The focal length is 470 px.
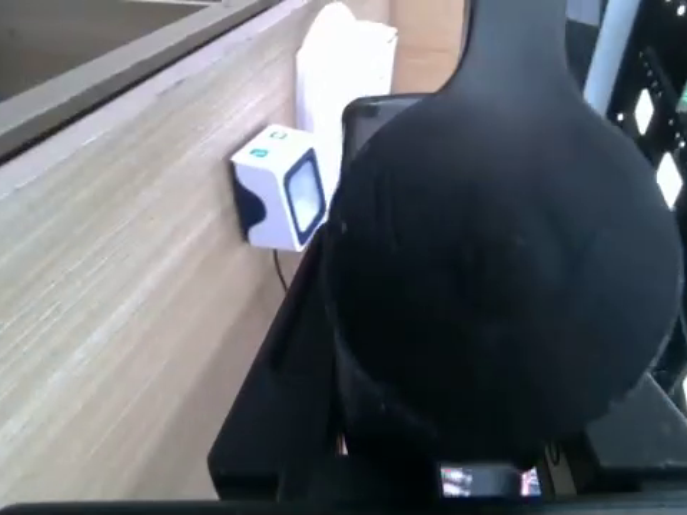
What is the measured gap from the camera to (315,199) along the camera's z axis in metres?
0.521

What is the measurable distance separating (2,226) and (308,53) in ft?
1.311

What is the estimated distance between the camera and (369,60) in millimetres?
568

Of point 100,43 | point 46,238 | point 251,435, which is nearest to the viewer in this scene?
point 251,435

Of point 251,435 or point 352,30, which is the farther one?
point 352,30

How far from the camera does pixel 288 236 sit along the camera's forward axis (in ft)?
1.629

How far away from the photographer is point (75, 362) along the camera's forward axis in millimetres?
320

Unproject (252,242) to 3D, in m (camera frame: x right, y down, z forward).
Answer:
(-0.096, -0.016, 0.510)

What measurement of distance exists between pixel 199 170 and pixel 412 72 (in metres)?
0.701

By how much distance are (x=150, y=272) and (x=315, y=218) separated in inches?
7.89

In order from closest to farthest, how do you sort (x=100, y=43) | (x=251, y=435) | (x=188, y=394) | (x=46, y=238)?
(x=251, y=435) → (x=46, y=238) → (x=188, y=394) → (x=100, y=43)

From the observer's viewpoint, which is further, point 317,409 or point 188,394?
point 188,394

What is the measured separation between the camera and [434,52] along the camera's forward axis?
37.03 inches

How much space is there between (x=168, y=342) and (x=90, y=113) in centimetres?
19.5

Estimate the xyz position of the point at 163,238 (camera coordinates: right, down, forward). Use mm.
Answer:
(-141, -16, 383)

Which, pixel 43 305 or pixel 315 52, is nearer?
pixel 43 305

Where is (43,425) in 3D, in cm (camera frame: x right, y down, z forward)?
(-18.6, 10.5, 30.5)

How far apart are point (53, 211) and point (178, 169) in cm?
11.4

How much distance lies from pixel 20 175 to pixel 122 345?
0.147m

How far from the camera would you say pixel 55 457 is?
12.57 inches

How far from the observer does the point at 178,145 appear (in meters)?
0.376

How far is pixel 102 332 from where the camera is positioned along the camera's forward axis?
0.339 meters

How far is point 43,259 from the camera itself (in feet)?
0.924
